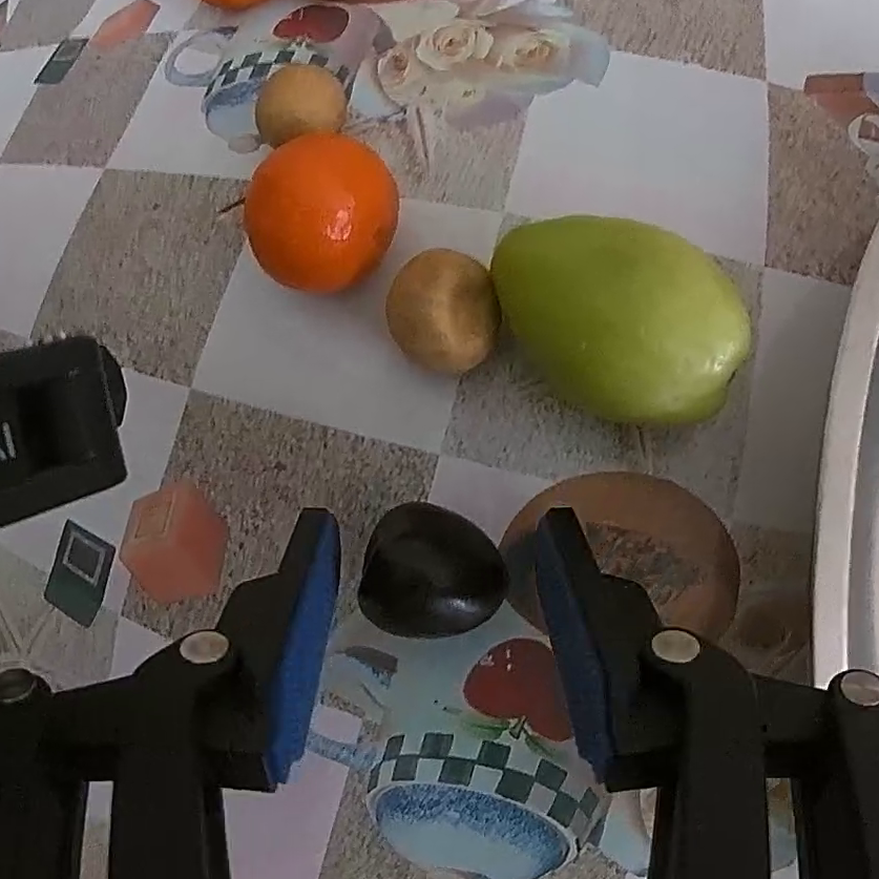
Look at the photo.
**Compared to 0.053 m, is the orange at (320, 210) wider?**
No.

